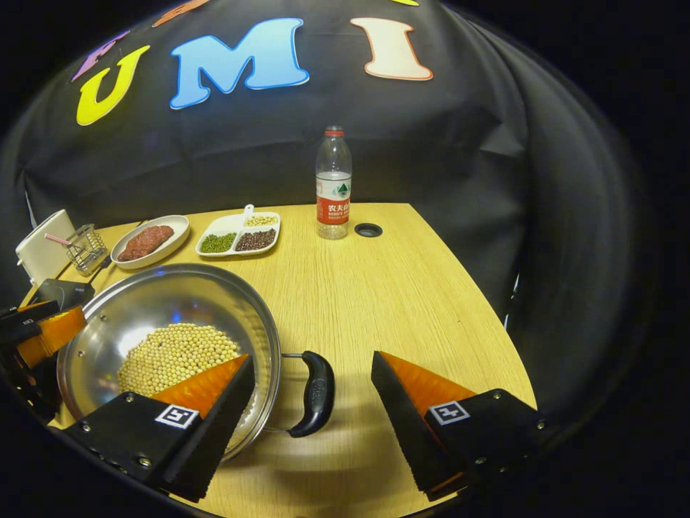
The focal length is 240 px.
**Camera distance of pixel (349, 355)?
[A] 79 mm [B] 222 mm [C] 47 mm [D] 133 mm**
[B]

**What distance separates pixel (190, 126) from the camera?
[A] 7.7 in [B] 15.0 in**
[B]

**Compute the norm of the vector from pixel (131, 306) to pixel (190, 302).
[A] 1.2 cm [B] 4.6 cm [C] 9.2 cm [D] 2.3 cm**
[C]

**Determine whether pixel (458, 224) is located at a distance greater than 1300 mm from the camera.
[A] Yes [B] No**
[B]

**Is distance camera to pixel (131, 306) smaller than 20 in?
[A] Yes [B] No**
[A]

